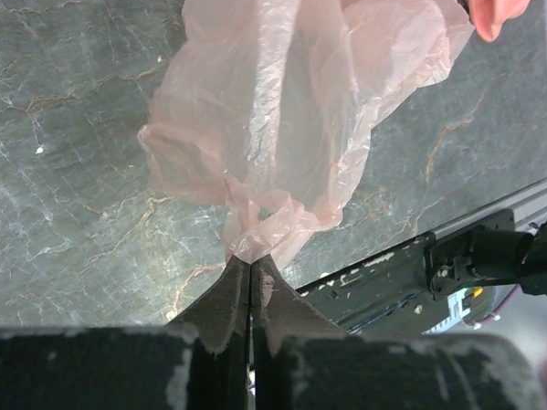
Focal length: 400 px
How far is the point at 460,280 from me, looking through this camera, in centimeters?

50.2 cm

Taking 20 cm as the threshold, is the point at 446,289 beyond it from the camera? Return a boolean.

true

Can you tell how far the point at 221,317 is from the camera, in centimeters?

8.2 cm

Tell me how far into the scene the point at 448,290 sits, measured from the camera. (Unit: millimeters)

491 mm

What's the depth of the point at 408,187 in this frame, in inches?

17.8 in

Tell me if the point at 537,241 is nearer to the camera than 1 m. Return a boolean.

true

